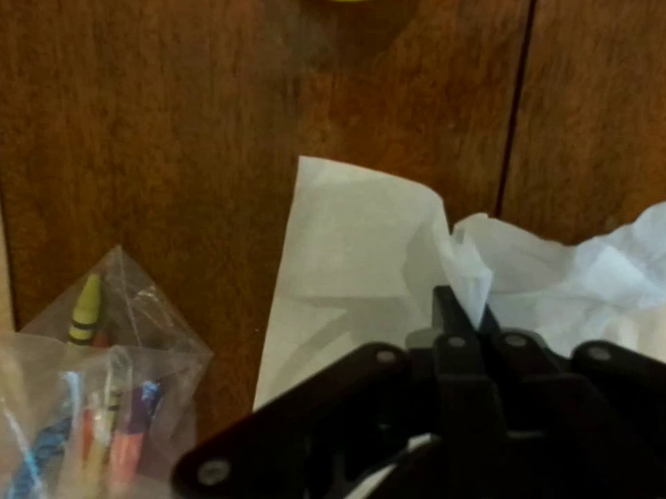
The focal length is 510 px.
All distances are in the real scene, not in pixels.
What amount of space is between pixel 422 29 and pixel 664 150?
93 mm

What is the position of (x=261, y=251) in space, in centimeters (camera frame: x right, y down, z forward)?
(-2.6, 0.1, 19.0)

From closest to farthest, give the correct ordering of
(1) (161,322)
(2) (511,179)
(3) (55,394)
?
(3) (55,394), (2) (511,179), (1) (161,322)

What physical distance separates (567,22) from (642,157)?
0.174 feet

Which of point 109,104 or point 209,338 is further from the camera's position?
point 209,338

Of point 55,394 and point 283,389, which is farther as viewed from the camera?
point 283,389

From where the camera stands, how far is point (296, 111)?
17.4cm

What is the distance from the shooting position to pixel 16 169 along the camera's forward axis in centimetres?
18.6

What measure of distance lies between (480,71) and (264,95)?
0.236 feet

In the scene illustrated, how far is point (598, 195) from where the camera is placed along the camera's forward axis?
0.573 feet

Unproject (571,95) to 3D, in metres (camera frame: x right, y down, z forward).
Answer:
(0.080, -0.052, 0.165)

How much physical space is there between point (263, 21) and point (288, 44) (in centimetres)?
1.0

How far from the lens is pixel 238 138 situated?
0.178m

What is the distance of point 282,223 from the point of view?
18.6 cm

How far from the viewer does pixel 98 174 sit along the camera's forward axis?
0.606 feet

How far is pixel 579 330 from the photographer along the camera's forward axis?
0.588 ft

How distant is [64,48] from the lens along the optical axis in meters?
0.173

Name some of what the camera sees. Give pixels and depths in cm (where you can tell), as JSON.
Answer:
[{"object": "white napkin", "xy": [351, 257], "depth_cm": 18.8}, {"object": "brown table", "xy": [150, 167], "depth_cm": 18.3}, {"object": "clear bag", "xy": [46, 389]}]
